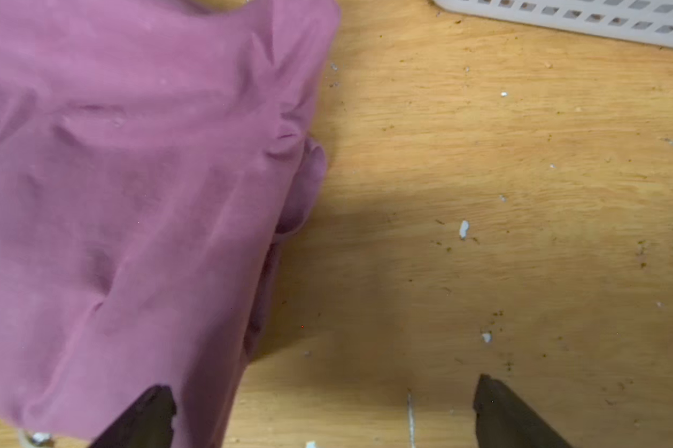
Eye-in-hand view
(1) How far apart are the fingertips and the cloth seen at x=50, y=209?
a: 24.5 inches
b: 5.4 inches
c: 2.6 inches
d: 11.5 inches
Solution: b: 5.4 inches
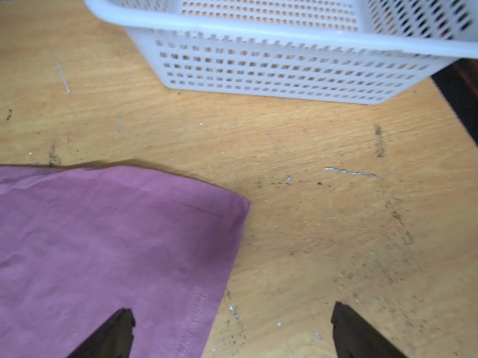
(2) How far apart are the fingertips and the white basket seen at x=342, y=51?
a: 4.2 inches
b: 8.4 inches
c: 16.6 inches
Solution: b: 8.4 inches
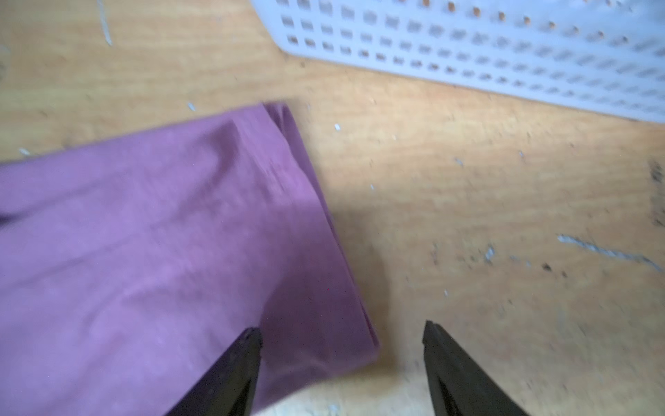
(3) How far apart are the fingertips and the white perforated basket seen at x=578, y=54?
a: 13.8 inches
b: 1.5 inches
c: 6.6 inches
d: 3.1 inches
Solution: c: 6.6 inches
